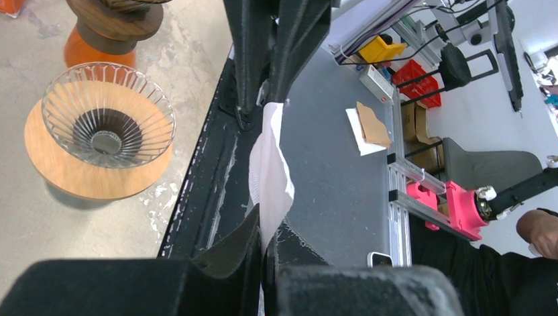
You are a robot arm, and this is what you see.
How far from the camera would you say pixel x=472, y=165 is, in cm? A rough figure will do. 226
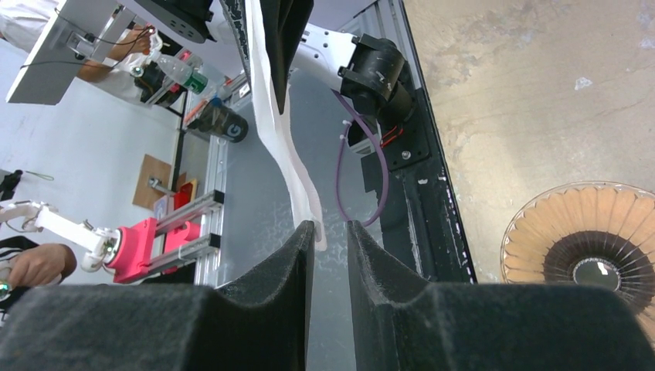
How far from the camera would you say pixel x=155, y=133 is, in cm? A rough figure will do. 279
